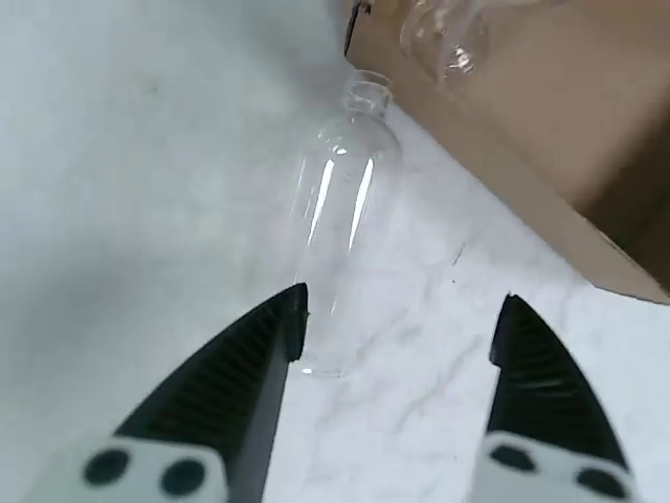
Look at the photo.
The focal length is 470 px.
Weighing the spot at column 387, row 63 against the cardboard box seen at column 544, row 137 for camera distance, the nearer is the spot at column 387, row 63.
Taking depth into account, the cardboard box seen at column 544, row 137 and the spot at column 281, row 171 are 12.5 cm apart.
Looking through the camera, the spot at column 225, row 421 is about 8.7 cm away.
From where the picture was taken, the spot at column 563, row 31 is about 22.2 cm away.
